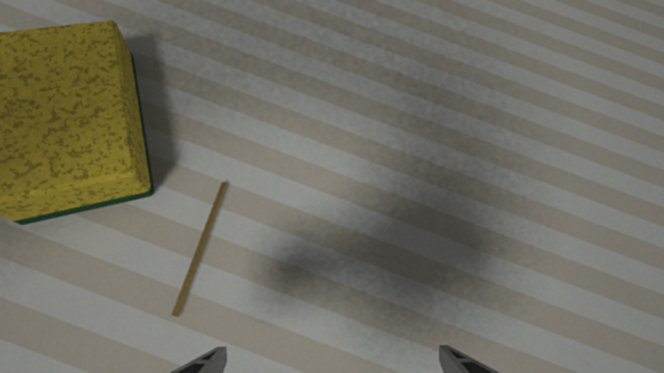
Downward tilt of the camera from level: 65°
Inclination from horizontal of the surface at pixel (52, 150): 0°
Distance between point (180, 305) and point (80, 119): 10.5 centimeters
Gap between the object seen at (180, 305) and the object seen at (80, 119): 3.3 centimeters
